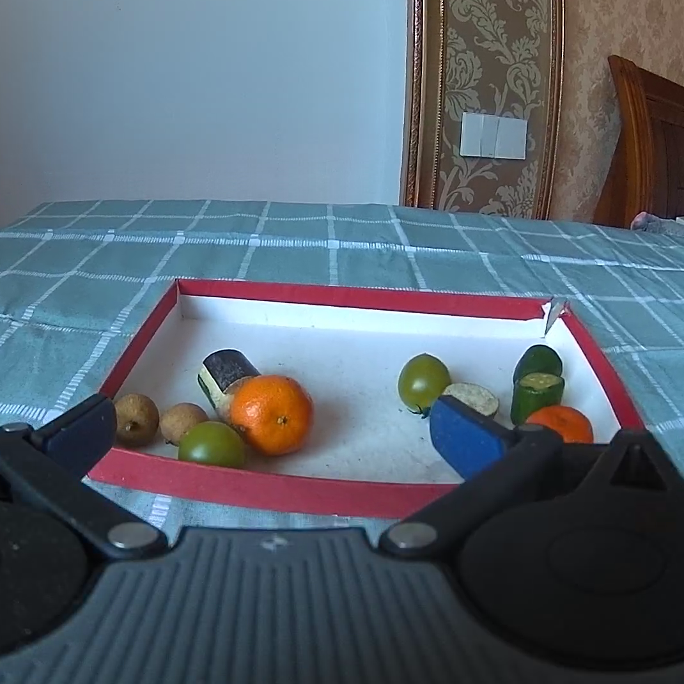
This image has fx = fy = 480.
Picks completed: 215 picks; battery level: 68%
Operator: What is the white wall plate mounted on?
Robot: It is mounted on the patterned panel with the gold-coloured frame.
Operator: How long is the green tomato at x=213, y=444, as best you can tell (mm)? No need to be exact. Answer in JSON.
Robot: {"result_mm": 33}
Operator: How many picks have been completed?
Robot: 215 picks have been completed.
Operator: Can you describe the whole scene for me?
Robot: A shallow white box with a red rim sits on a blue-green cloth with white lines, holding orange citrus fruit, green round fruit, small brown round items and cut vegetable pieces. A dark gripper with blue-padded fingers fills the foreground. Behind are a pale wall, a patterned panel with a gold-coloured frame and a white wall plate, and some carved brown wood.
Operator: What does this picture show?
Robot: A robot gripper faces a shallow, red-rimmed white box holding assorted fruits and vegetables on a checked cloth.
